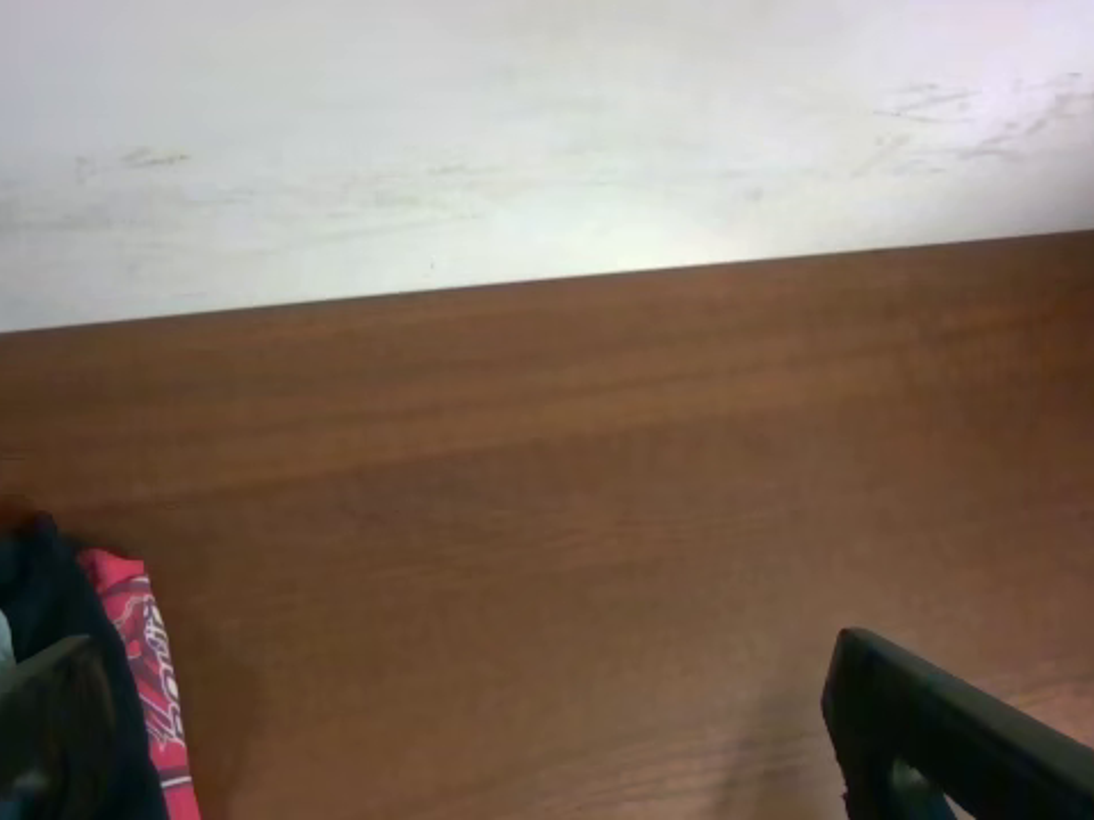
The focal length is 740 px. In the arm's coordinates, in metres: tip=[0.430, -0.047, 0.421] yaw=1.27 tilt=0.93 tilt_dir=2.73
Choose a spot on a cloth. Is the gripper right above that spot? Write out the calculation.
Cloth: pixel (119, 577)
Where the gripper would land: (370, 758)
Gap right in the picture: about -0.166 m
Gap up in the picture: about 0.100 m
Picture right, in the arm's axes = (cos(yaw), sin(yaw)) = (cos(1.27), sin(1.27)) = (0.296, 0.955)
Picture up, in the arm's axes = (-sin(yaw), cos(yaw)) = (-0.955, 0.296)
Move = gap right * picture right + gap up * picture up = -0.166 * (0.296, 0.955) + 0.100 * (-0.955, 0.296) = (-0.145, -0.129) m
Target = tip + move = (0.430, -0.047) + (-0.145, -0.129) = (0.285, -0.176) m
Length of the move = sqrt((-0.145)^2 + (-0.129)^2) = 0.194 m
Lined up (within 0.02 m)? 0.194 >= 0.02, so no
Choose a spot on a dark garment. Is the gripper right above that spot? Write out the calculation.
Dark garment: pixel (19, 577)
Where the gripper would land: (370, 758)
Gap right in the picture: about -0.217 m
Gap up in the picture: about 0.093 m
Picture right, in the arm's axes = (cos(yaw), sin(yaw)) = (cos(1.27), sin(1.27)) = (0.296, 0.955)
Picture up, in the arm's axes = (-sin(yaw), cos(yaw)) = (-0.955, 0.296)
Move = gap right * picture right + gap up * picture up = -0.217 * (0.296, 0.955) + 0.093 * (-0.955, 0.296) = (-0.153, -0.180) m
Target = tip + move = (0.430, -0.047) + (-0.153, -0.180) = (0.277, -0.227) m
Length of the move = sqrt((-0.153)^2 + (-0.180)^2) = 0.236 m
Lined up (within 0.02 m)? 0.236 >= 0.02, so no
